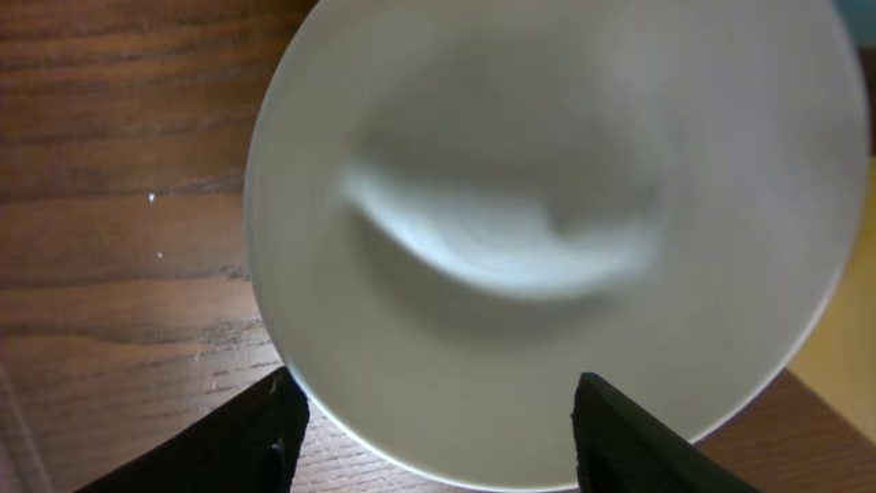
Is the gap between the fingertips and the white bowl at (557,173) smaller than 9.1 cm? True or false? True.
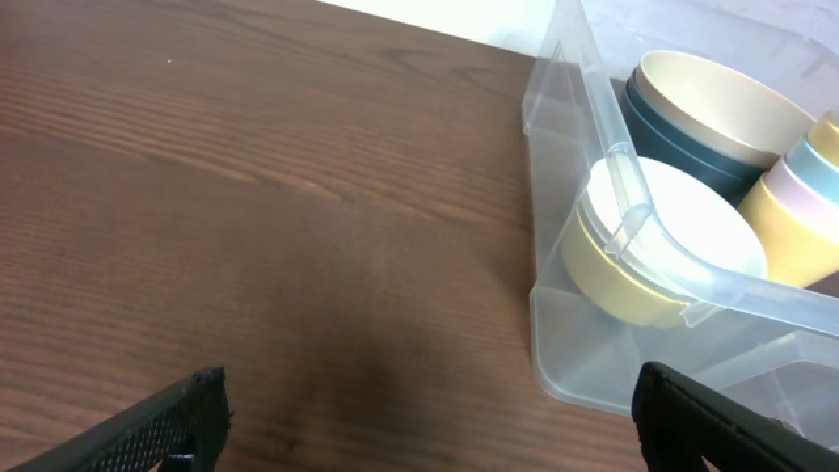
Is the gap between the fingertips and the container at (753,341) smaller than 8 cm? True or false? False.
